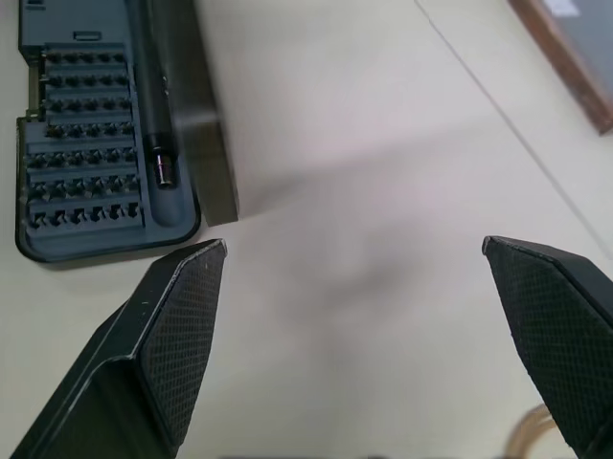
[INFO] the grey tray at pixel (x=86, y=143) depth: 19.4 centimeters
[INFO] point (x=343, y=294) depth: 18.6 centimeters
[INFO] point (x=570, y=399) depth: 6.8 centimeters
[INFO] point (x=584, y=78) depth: 34.0 centimeters
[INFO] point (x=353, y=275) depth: 19.3 centimeters
